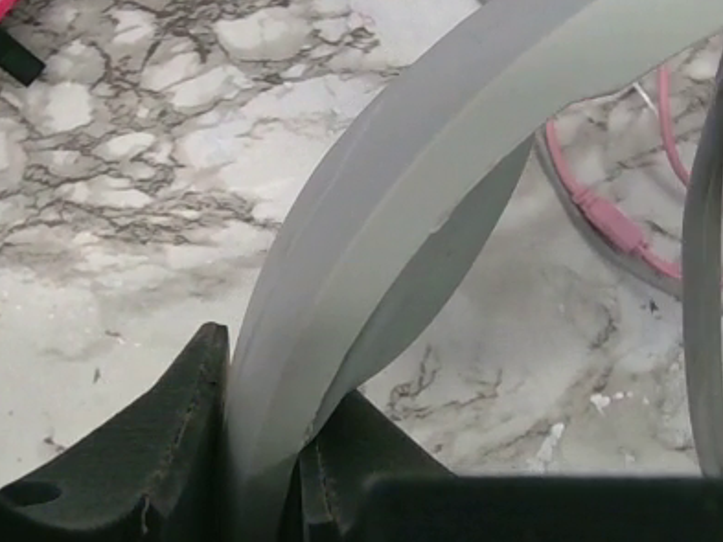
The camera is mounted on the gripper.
The camera sees the white headband at (547, 32) at a depth of 0.081 m.
The camera sees the surface at (258, 78) at a depth of 0.338 m.
The camera sees the surface at (650, 307) at a depth of 0.352 m.
The camera sees the surface at (598, 386) at a depth of 0.353 m.
The camera sees the surface at (80, 179) at a depth of 0.336 m.
The camera sees the surface at (521, 456) at a depth of 0.353 m.
The surface at (416, 191) has a depth from the camera of 0.084 m.
